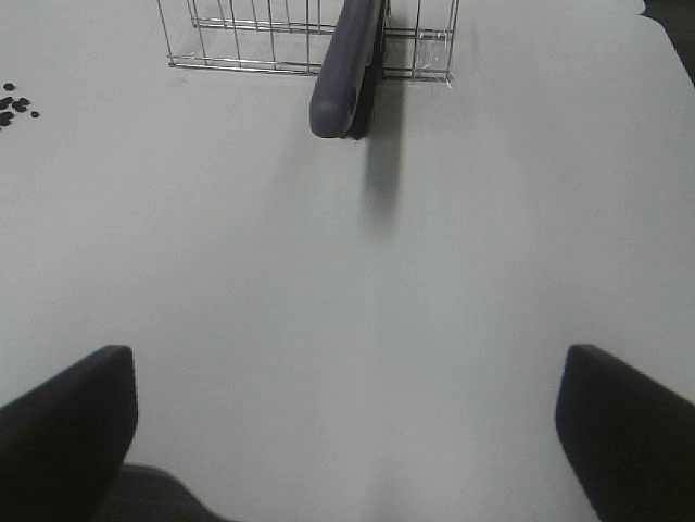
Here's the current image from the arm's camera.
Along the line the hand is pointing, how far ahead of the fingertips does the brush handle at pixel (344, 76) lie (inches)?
10.3 in
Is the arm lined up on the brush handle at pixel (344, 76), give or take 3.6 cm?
No
